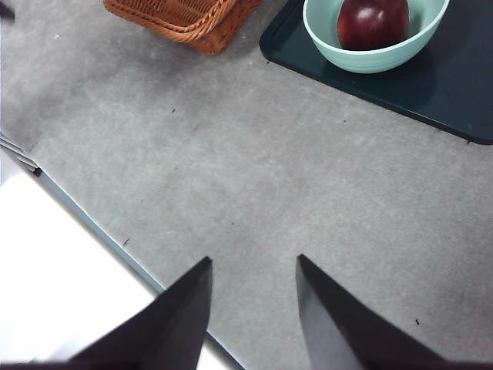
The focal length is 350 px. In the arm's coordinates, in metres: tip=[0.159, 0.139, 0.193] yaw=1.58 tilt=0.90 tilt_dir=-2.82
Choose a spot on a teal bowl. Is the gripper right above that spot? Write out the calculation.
Teal bowl: at (320, 13)
Spot straight below the gripper: (333, 319)
Gap right in the image ~ 0.022 m, after correcting for the viewing angle (in raw pixels, the point is left of the landing spot)
Gap up in the image ~ 0.271 m
Image right, in the arm's axes = (cos(yaw), sin(yaw)) = (cos(1.58), sin(1.58)) = (-0.009, 1.000)
Image up, in the arm's axes = (-sin(yaw), cos(yaw)) = (-1.000, -0.009)
Move = gap right * image right + gap up * image up = 0.022 * (-0.009, 1.000) + 0.271 * (-1.000, -0.009) = (-0.271, 0.020) m
Target = tip + move = (0.159, 0.139) + (-0.271, 0.020) = (-0.112, 0.159) m
Distance to move = sqrt((-0.271)**2 + 0.020**2) = 0.272 m
Lined up (within 0.02 m)? 0.272 >= 0.02, so no
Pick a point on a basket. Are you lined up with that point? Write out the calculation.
Basket: at (206, 25)
Spot straight below the gripper: (333, 319)
Gap right in the image ~ -0.088 m
Gap up in the image ~ 0.275 m
Image right, in the arm's axes = (cos(yaw), sin(yaw)) = (cos(1.58), sin(1.58)) = (-0.009, 1.000)
Image up, in the arm's axes = (-sin(yaw), cos(yaw)) = (-1.000, -0.009)
Move = gap right * image right + gap up * image up = -0.088 * (-0.009, 1.000) + 0.275 * (-1.000, -0.009) = (-0.274, -0.090) m
Target = tip + move = (0.159, 0.139) + (-0.274, -0.090) = (-0.115, 0.049) m
Distance to move = sqrt((-0.274)**2 + (-0.090)**2) = 0.288 m
Lined up (within 0.02 m)? 0.288 >= 0.02, so no
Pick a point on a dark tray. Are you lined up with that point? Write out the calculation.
Dark tray: at (441, 89)
Spot straight below the gripper: (333, 319)
Gap right in the image ~ 0.114 m
Gap up in the image ~ 0.187 m
Image right, in the arm's axes = (cos(yaw), sin(yaw)) = (cos(1.58), sin(1.58)) = (-0.009, 1.000)
Image up, in the arm's axes = (-sin(yaw), cos(yaw)) = (-1.000, -0.009)
Move = gap right * image right + gap up * image up = 0.114 * (-0.009, 1.000) + 0.187 * (-1.000, -0.009) = (-0.188, 0.112) m
Target = tip + move = (0.159, 0.139) + (-0.188, 0.112) = (-0.029, 0.251) m
Distance to move = sqrt((-0.188)**2 + 0.112**2) = 0.219 m
Lined up (within 0.02 m)? 0.219 >= 0.02, so no
